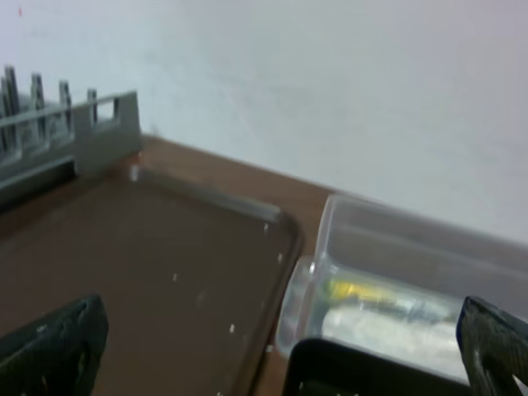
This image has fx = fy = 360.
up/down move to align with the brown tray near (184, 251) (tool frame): Down by 15 cm
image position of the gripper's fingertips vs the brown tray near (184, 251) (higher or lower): Lower
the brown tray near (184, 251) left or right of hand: Left
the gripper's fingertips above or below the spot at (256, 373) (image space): Above
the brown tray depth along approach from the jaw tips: 26 cm
